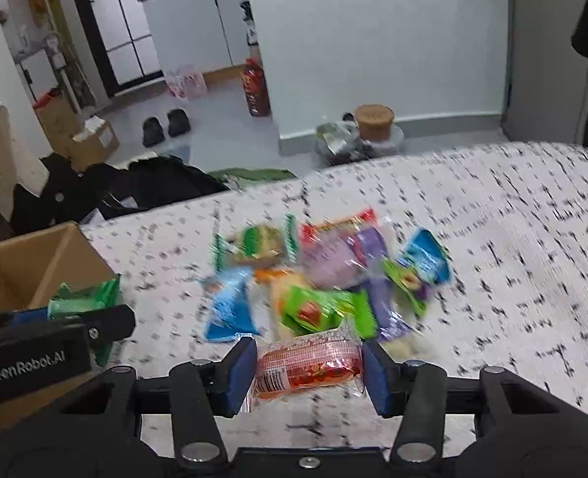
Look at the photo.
What's the camera's distance to the point at column 197, row 250? 0.37 metres.
Pick the farther one: the point at column 266, row 102 or the point at column 269, row 227. The point at column 266, row 102.
Hey, which is nearer the camera, the point at column 210, row 288 or the point at column 119, row 145? The point at column 210, row 288.
Depth of the point at column 421, row 356 from the viewer? 0.23 metres.
Range to the point at column 465, row 83? 1.22 metres.
distance from the point at column 465, row 83 to the point at column 197, row 250? 1.29 metres.
need distance the point at column 269, row 227 to the point at column 266, row 102 1.46 metres.
What distance is there between the point at column 421, row 356 and the point at column 119, row 145? 2.07 metres.
